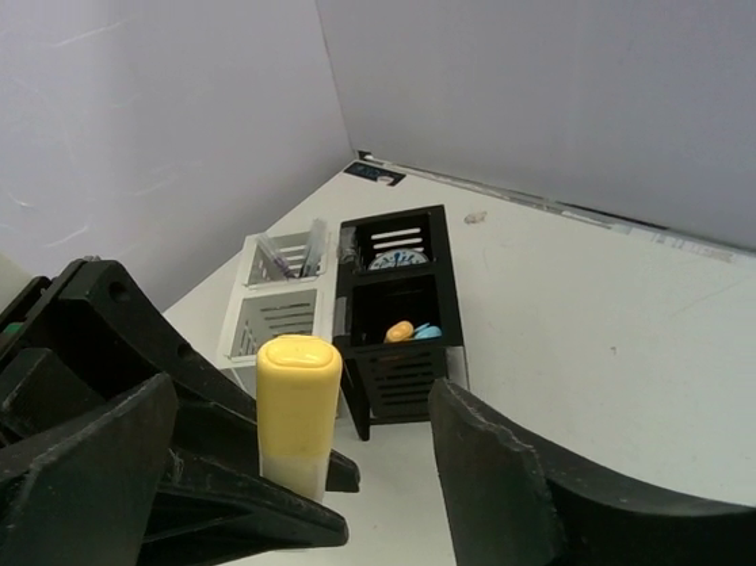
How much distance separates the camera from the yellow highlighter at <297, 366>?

14.1 cm

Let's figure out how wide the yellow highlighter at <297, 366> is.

2.2 cm

